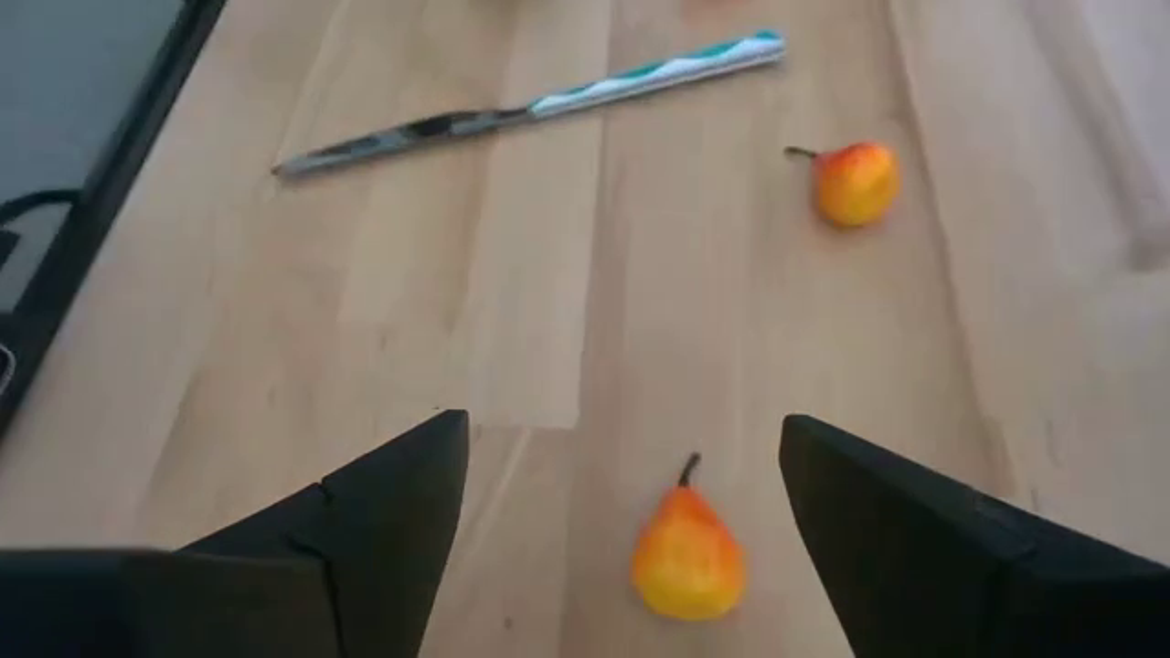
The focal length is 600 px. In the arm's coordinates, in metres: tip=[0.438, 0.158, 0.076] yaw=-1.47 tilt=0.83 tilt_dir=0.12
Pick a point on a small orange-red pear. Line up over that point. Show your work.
Small orange-red pear: at (688, 558)
Going straight down, the gripper lands at: (619, 519)
Gap right in the picture: about 0.017 m
Gap up in the picture: about -0.015 m
Picture right, in the arm's axes = (cos(yaw), sin(yaw)) = (cos(-1.47), sin(-1.47)) = (0.101, -0.995)
Picture up, in the arm's axes = (-sin(yaw), cos(yaw)) = (0.995, 0.101)
Move = gap right * picture right + gap up * picture up = 0.017 * (0.101, -0.995) + (-0.015) * (0.995, 0.101) = (-0.013, -0.018) m
New position = tip + move = (0.438, 0.158) + (-0.013, -0.018) = (0.425, 0.140) m
Length of the move = sqrt((-0.013)^2 + (-0.018)^2) = 0.022 m
Lined up already (within 0.02 m)? 0.022 >= 0.02, so no
